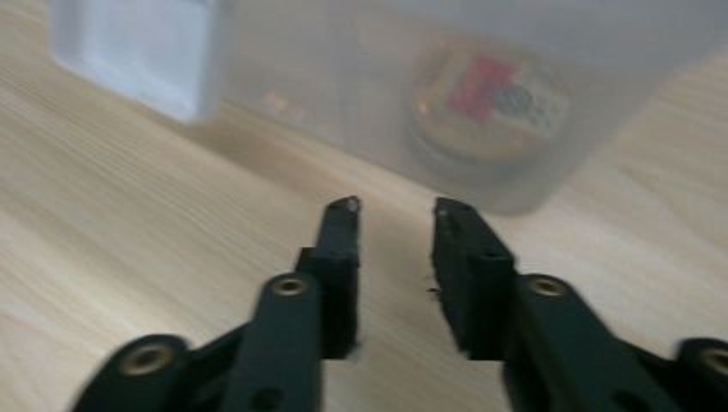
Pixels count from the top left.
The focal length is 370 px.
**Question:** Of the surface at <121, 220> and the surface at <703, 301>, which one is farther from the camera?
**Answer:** the surface at <121, 220>

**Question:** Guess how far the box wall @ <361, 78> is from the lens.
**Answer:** 19.7 cm

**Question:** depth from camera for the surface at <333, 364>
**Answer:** 14.3 cm

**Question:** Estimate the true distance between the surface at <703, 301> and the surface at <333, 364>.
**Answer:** 14.8 cm

